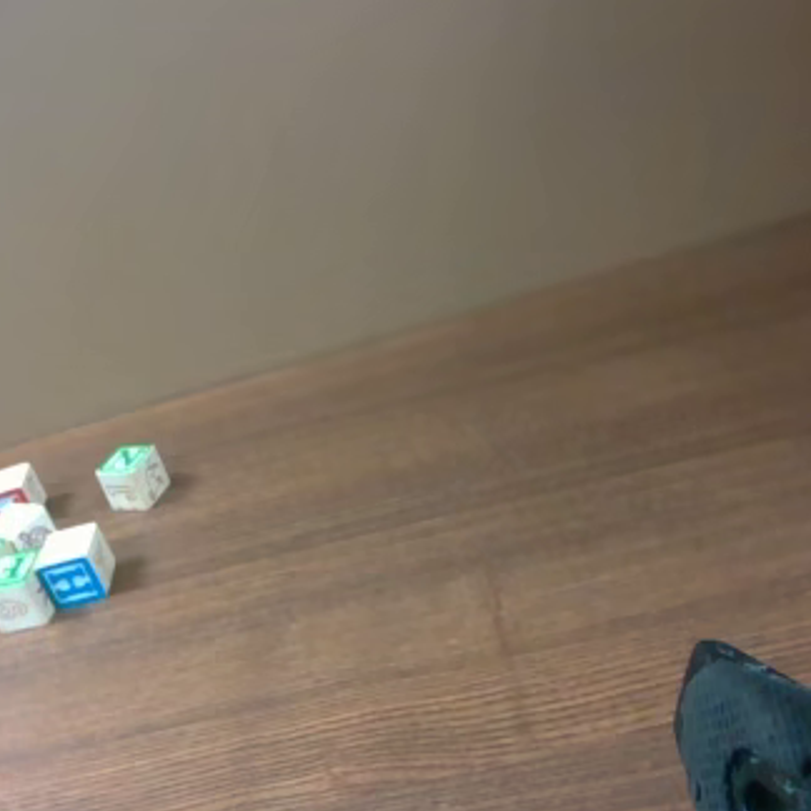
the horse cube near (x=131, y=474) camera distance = 498 millimeters
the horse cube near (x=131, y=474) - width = 43 millimeters
